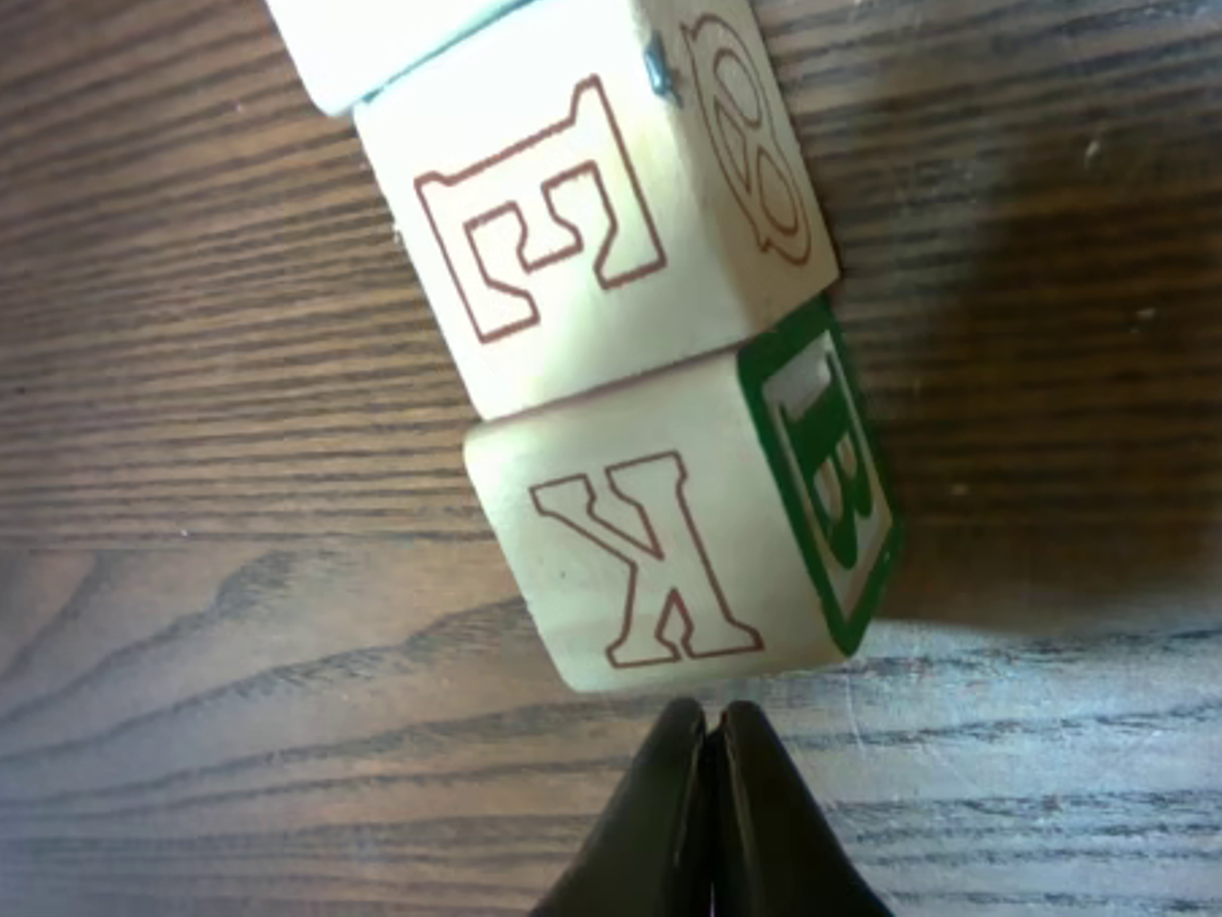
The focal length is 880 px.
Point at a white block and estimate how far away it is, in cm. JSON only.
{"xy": [588, 150], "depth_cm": 7.1}
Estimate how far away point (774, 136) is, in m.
0.086
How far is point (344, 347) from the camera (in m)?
0.125
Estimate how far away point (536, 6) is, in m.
0.068
